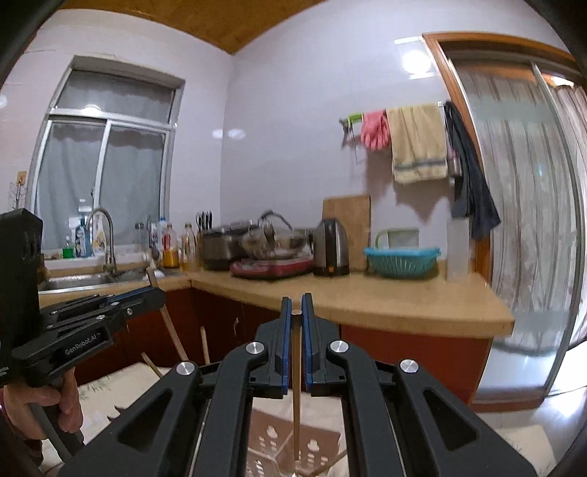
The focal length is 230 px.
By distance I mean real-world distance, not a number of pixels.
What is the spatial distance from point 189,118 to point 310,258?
1486 millimetres

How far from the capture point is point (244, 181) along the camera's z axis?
5.050 ft

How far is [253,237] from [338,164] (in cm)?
58.9

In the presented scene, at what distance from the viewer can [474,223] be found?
65.8 centimetres

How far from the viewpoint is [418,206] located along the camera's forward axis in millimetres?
887

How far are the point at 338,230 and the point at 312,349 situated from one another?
31.10 inches

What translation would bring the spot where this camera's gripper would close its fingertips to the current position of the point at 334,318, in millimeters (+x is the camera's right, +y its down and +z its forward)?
(90, 131, 383)

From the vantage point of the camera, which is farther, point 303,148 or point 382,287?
point 303,148

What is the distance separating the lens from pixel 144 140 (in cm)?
135.2

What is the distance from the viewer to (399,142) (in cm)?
83.0

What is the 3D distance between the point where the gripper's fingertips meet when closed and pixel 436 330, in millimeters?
392

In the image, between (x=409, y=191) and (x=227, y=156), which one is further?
(x=227, y=156)

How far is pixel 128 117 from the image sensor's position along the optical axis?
3.608 feet

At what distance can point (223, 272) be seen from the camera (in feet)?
3.550

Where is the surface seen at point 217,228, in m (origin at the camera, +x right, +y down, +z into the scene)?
(-0.404, -0.100, 1.115)

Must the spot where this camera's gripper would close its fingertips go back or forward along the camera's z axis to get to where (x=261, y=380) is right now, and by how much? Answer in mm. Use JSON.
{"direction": "back", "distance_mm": 63}

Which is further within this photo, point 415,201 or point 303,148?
point 303,148

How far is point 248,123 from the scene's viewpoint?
1.513 metres

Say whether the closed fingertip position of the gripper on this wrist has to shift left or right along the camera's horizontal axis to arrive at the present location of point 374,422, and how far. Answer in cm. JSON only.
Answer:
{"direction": "right", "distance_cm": 2.0}

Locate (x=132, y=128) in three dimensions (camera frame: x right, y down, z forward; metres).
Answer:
(-1.281, -0.934, 1.236)

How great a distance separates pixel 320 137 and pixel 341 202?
1.356 ft

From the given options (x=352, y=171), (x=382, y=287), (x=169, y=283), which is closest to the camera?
(x=382, y=287)

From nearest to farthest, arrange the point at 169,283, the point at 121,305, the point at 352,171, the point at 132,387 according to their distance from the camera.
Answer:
the point at 121,305, the point at 132,387, the point at 169,283, the point at 352,171

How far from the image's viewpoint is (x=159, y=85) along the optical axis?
129.6 cm

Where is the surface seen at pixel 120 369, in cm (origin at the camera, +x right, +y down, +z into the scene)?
(-72.1, 50.2, 60.8)

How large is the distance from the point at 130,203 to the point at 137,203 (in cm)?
5.5

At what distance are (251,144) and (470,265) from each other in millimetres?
1542
